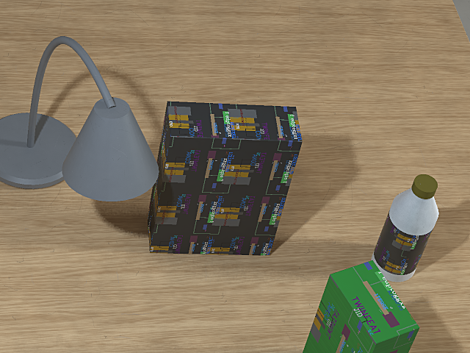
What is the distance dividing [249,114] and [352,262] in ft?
0.930

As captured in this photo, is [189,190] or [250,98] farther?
[250,98]

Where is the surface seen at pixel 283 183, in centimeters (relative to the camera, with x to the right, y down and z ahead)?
(6.0, 0.9, 158.1)

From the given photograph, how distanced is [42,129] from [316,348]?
1.636 ft

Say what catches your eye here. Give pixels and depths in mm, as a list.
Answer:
- box (222, 178): 1562 mm

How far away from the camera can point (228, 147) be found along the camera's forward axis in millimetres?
1522

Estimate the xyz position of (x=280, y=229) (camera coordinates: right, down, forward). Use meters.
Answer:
(0.060, 0.070, 1.722)

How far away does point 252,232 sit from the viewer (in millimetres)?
1646

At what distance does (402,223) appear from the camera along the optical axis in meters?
1.615

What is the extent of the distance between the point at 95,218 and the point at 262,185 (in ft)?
0.800

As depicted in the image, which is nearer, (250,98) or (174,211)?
(174,211)

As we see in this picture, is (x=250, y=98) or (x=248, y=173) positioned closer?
(x=248, y=173)

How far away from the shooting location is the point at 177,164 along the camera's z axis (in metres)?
1.535

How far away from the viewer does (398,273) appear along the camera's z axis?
1680 millimetres

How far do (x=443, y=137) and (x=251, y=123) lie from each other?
0.459 meters

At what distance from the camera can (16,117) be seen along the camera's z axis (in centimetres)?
175.6

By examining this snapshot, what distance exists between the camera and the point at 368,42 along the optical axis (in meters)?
2.007

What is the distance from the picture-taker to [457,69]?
6.553 feet
